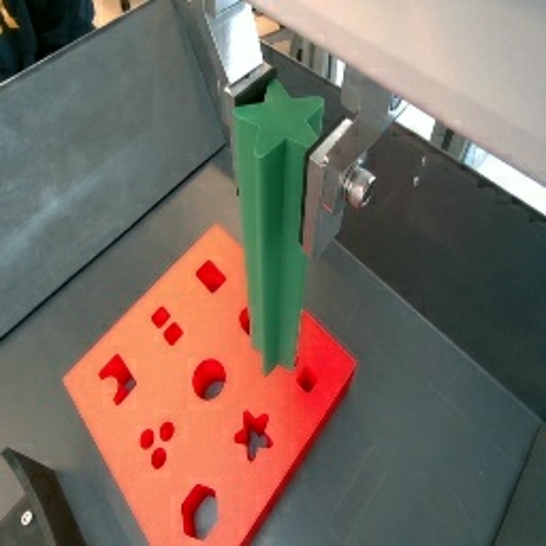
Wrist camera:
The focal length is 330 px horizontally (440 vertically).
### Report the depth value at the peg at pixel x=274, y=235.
Approx. 14.5cm

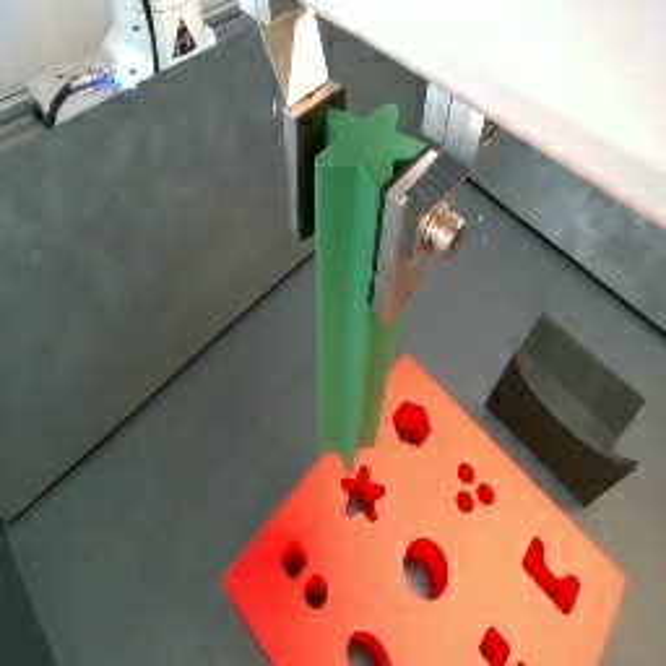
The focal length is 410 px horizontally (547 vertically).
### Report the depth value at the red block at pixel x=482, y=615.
Approx. 30.8cm

